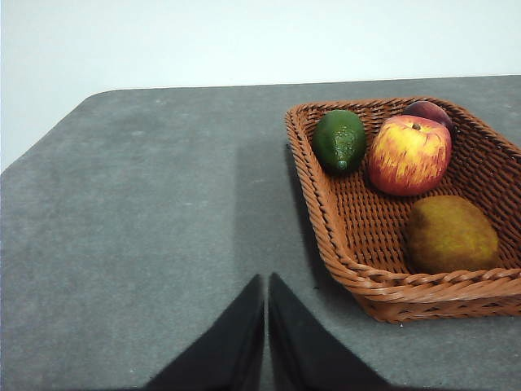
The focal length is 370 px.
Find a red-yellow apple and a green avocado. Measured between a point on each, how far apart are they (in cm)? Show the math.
Red-yellow apple: pixel (411, 147), depth ≈ 31.3 cm
Green avocado: pixel (339, 142), depth ≈ 36.0 cm
Offset across the image ≈ 5.3 cm
Depth offset = 36.0 − 31.3 = 4.7 cm
Total distance = √(offset across the image² + depth offset²) = √(5.3² + 4.7²) = 7.1 cm
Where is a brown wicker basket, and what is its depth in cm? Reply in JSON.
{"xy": [359, 221], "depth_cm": 32.4}
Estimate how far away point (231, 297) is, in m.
0.266
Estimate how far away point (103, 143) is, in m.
0.489
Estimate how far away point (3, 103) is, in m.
0.684
